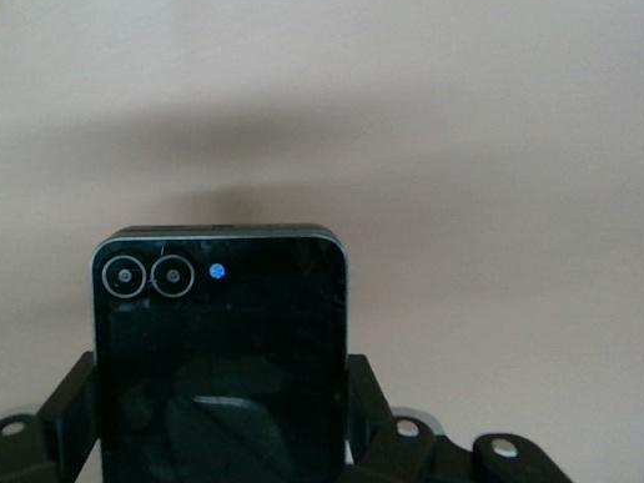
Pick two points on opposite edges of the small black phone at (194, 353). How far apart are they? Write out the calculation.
Real size: about 7.3 cm
Endpoints: (96, 353), (346, 353)
Size in pixels = 346 - 96 = 250 px
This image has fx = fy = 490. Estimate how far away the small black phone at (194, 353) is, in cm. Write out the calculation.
Depth = focal length * real size / size in pixels = 490 * 7.3 / 250 = 14.3 cm
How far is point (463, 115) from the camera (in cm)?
25.0
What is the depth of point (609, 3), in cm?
24.0
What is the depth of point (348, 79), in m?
0.241
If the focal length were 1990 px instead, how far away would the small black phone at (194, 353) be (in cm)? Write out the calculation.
Depth = focal length * real size / size in pixels = 1990 * 7.3 / 250 = 58.1 cm
